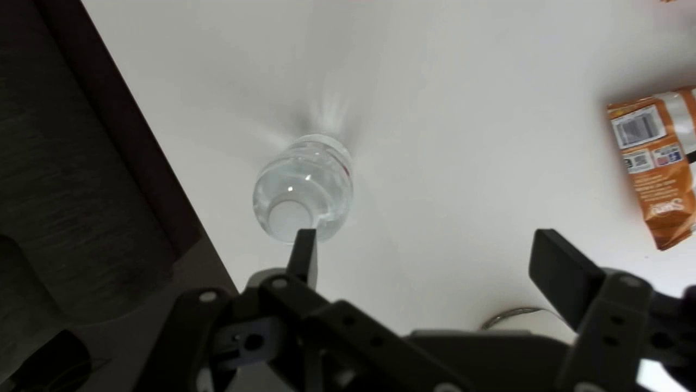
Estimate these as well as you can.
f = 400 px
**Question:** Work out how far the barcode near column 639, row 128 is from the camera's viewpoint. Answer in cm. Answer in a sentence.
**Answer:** The z-distance from the camera to the barcode near column 639, row 128 is 37 centimeters.

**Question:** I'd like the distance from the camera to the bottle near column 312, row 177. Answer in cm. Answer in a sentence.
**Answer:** From the lens, the bottle near column 312, row 177 is about 23 centimeters away.

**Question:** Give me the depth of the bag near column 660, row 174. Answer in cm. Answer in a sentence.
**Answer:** The photo places the bag near column 660, row 174 at a depth of 37 centimeters.

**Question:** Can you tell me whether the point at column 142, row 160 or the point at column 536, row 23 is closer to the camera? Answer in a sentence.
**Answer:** In this photo, of the point at column 142, row 160 and the point at column 536, row 23, the one closer to the camera is the point at column 536, row 23.

